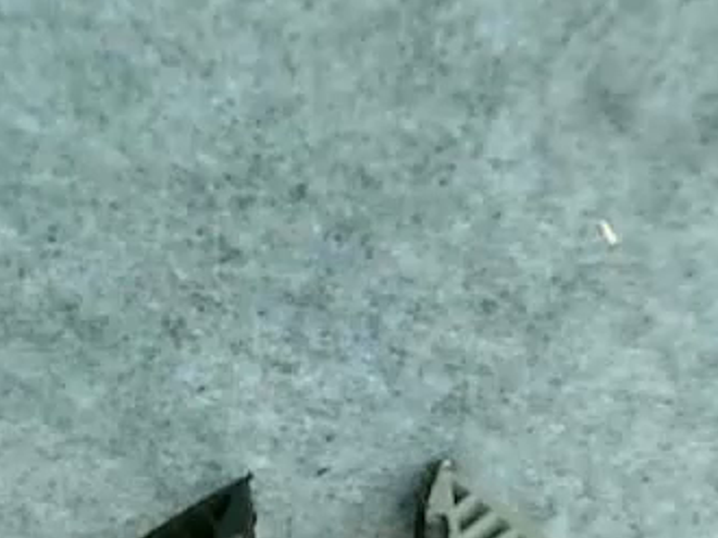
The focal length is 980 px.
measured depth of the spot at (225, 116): 10.0 cm.
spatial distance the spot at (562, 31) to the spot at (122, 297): 5.3 cm.
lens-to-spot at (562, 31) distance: 9.8 cm.
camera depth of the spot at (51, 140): 10.1 cm.
